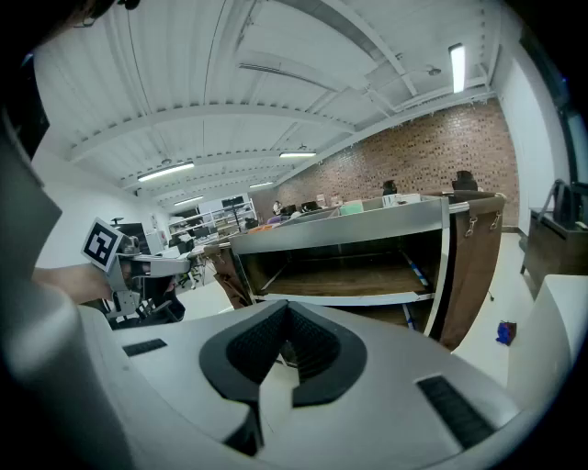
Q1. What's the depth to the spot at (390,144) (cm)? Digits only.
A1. 236.0

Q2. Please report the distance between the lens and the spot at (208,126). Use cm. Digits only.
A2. 172.3

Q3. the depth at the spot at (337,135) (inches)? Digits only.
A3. 124.9

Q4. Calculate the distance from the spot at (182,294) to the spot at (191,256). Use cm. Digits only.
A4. 84.1

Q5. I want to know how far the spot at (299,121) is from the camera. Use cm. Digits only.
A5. 214.4

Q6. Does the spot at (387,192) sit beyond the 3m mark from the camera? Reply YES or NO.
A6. NO

